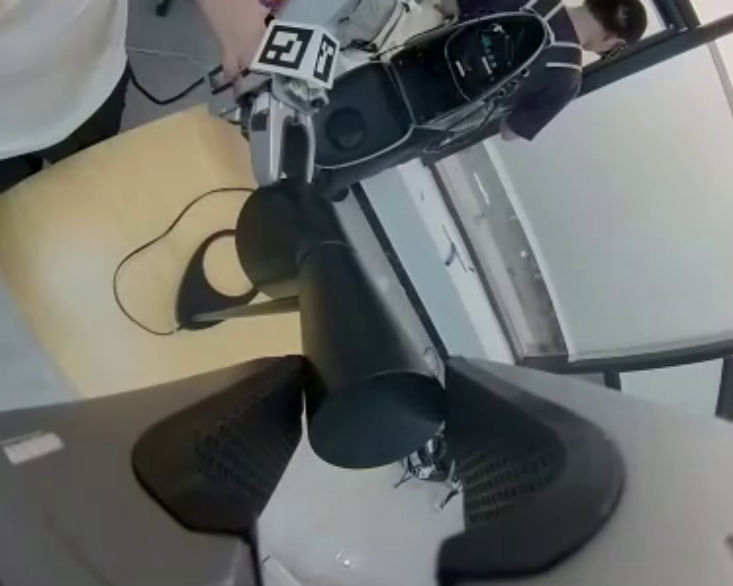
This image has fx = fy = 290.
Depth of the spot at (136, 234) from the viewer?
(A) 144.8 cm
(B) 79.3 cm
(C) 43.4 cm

(C) 43.4 cm

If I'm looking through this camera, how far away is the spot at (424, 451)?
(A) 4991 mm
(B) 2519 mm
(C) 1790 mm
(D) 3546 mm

(C) 1790 mm

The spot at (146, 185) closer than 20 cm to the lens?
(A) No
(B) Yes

(A) No

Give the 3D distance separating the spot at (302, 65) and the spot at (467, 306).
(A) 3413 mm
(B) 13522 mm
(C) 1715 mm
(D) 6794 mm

(C) 1715 mm

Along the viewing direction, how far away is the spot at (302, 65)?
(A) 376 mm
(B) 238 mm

(B) 238 mm

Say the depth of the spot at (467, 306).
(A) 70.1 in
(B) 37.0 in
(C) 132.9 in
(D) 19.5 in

(A) 70.1 in

